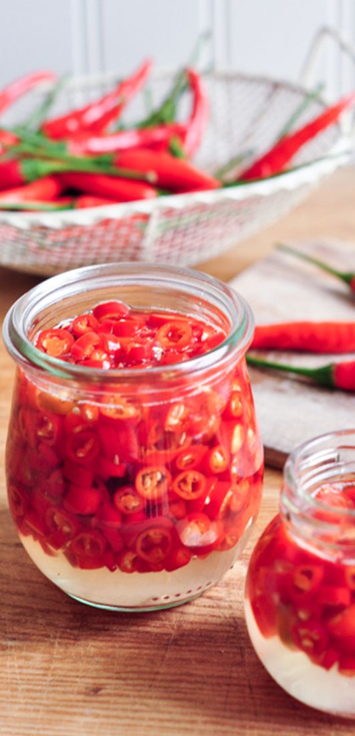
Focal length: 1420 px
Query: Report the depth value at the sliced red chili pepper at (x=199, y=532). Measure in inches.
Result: About 14.6 inches.
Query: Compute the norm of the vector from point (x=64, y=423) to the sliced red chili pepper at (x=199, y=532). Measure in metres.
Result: About 0.045 metres.
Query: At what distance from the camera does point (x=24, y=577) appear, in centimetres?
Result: About 40.3 centimetres.
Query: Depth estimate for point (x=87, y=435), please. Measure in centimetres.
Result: About 36.2 centimetres.
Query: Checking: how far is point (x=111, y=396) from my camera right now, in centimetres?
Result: About 36.1 centimetres.
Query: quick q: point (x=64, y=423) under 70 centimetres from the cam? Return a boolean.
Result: True
